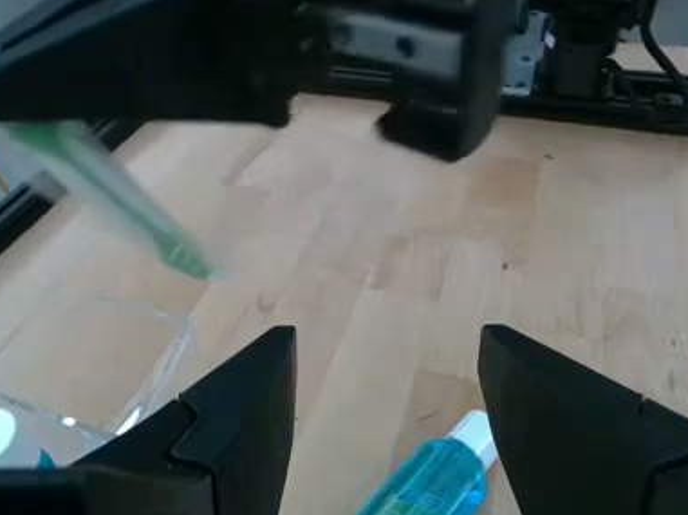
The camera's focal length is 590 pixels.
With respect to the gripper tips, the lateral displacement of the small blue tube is 2.5 cm to the right.
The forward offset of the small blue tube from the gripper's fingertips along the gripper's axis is 9.5 cm.
